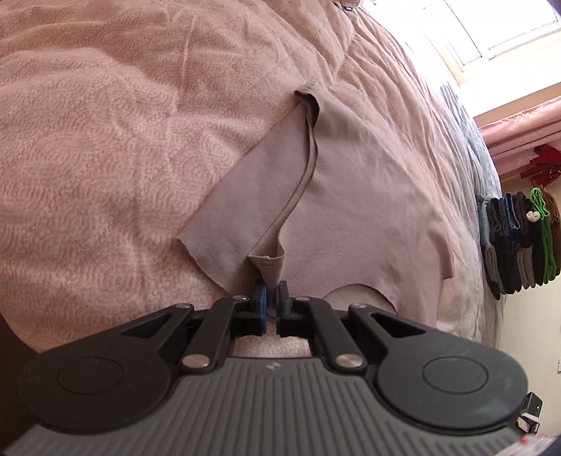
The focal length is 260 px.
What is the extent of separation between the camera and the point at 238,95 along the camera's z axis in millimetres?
191

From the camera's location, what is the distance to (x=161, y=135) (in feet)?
0.47

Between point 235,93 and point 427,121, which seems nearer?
point 235,93

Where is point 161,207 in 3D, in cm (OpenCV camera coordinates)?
(-6.0, -0.8, 13.1)

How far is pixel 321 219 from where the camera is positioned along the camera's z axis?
20.9 centimetres

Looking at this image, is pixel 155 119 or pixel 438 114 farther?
pixel 438 114

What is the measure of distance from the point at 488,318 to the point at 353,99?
28.44 inches

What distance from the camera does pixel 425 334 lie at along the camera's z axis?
0.213 feet

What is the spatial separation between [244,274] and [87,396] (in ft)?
0.39

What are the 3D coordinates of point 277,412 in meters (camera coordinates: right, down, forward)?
(0.001, 0.039, 0.043)

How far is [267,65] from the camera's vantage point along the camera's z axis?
219mm

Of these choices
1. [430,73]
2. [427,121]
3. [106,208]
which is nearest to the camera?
[106,208]

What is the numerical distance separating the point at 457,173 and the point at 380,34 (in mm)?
425

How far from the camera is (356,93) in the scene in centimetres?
34.7

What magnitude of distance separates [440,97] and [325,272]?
0.87 meters

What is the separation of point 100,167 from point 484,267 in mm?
921

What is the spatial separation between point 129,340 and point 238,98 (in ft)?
0.61

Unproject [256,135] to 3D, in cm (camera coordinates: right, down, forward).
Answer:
(-1.3, -6.8, 19.6)

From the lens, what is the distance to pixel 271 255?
0.17 metres

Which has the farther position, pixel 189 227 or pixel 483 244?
pixel 483 244

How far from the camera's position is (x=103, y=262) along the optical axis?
4.24 inches

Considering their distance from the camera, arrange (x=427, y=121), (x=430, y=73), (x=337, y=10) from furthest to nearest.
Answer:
(x=430, y=73) > (x=427, y=121) > (x=337, y=10)

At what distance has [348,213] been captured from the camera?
0.750ft
